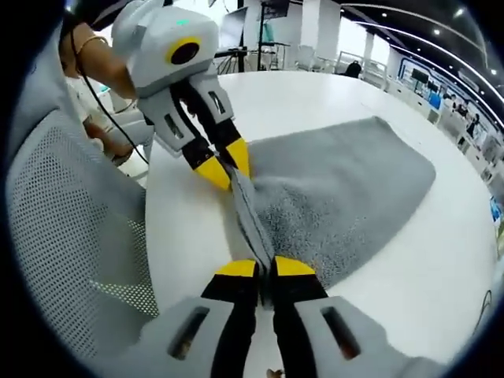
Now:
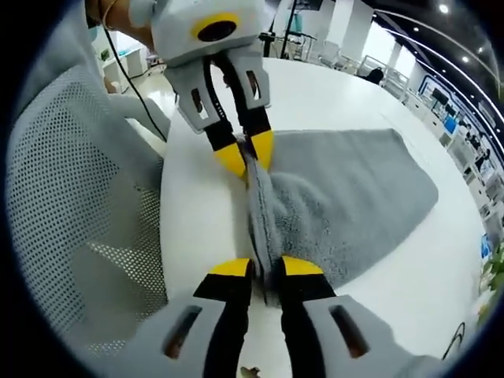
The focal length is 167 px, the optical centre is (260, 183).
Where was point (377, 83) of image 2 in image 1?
[356, 76]
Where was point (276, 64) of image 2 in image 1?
[252, 76]
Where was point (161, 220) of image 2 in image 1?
[151, 242]
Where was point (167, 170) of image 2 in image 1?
[150, 195]
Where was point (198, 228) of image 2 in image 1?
[187, 247]
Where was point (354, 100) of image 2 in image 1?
[334, 96]
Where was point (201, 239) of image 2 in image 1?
[191, 256]
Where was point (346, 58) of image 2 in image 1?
[322, 59]
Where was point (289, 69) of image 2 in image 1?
[265, 79]
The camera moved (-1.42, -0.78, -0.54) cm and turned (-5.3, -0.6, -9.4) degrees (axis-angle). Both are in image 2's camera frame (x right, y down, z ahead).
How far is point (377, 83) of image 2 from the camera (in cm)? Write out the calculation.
In image 1: (356, 76)
Lens distortion: too large to triangulate
Estimated depth ≈ 174.2 cm
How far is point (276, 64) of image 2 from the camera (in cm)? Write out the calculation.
In image 1: (252, 76)
Lens distortion: too large to triangulate
Estimated depth ≈ 51.5 cm
